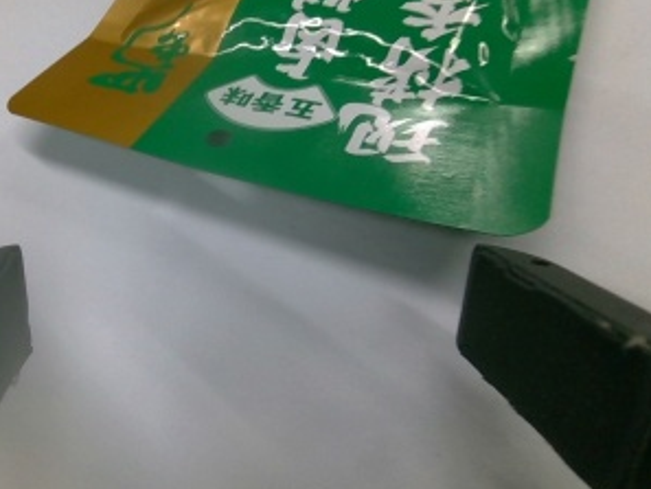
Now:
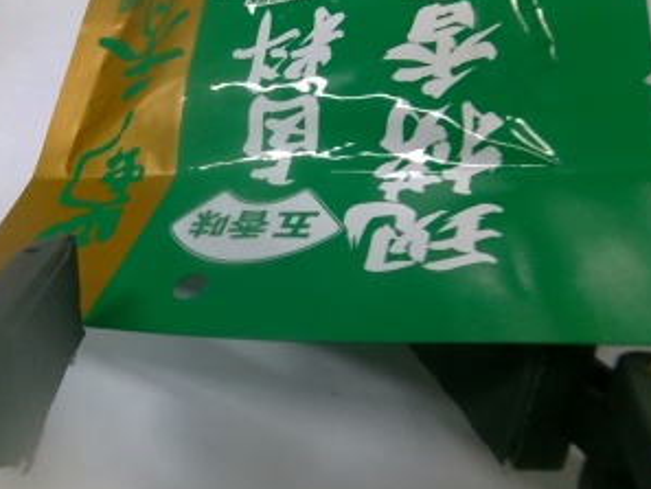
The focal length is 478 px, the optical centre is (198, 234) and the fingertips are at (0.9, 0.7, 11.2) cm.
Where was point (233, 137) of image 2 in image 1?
[269, 38]
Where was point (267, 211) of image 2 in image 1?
[284, 95]
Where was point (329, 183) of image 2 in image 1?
[335, 84]
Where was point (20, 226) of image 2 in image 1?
[73, 69]
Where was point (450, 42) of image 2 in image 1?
[450, 7]
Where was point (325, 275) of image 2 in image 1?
[316, 149]
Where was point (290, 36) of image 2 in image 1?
out of view
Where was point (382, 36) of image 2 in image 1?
out of view
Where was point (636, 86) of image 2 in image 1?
[561, 60]
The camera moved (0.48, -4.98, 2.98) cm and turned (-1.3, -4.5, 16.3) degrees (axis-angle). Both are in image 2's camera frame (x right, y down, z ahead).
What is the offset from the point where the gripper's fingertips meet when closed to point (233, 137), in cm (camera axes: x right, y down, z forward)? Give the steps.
Same point in image 1: (269, 38)
Lens distortion: small
With the camera's turn undone = (269, 38) rotated by (1.3, 4.5, -16.3) degrees = (247, 6)
Disparity in y = 6 − 137 = -131 px
Pixels from centre = 6 − 234 = -228 px
Depth = (focal length × move down − pixels from centre × move ahead) ÷ disparity = (478 × (-4.98) − (-228) × 2.98) ÷ (-131) = (-2380.44 − (-679.44)) ÷ (-131) = -1701 ÷ (-131) = 13.0 cm
Right of the camera = (x − centre x) × depth ÷ focal length = (233 − 198) × 13.0 ÷ 478 = 1.0 cm
Down from the camera = (y − centre y) × depth ÷ focal length = (137 − 234) × 13.0 ÷ 478 = -2.6 cm
From the fingertips = (right, down, depth) − fingertips = (1.0, -2.6, 13.0) − (0.9, 0.7, 11.2) = (0.1, -3.3, 1.8) cm
If I closed now, would that point be between the fingertips? no
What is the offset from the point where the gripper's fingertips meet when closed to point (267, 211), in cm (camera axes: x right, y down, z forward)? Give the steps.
Same point in image 1: (284, 95)
Lens distortion: small
With the camera's turn undone = (284, 95) rotated by (1.3, 4.5, -16.3) degrees = (278, 57)
Disparity in y = 57 − 211 = -154 px
Pixels from centre = 57 − 234 = -177 px
Depth = (focal length × move down − pixels from centre × move ahead) ÷ disparity = (478 × (-4.98) − (-177) × 2.98) ÷ (-154) = (-2380.44 − (-527.46)) ÷ (-154) = -1852.98 ÷ (-154) = 12.0 cm
Right of the camera = (x − centre x) × depth ÷ focal length = (267 − 198) × 12.0 ÷ 478 = 1.7 cm
Down from the camera = (y − centre y) × depth ÷ focal length = (211 − 234) × 12.0 ÷ 478 = -0.6 cm
From the fingertips = (right, down, depth) − fingertips = (1.7, -0.6, 12.0) − (0.9, 0.7, 11.2) = (0.8, -1.3, 0.8) cm
If I closed now, would that point be between the fingertips? maybe
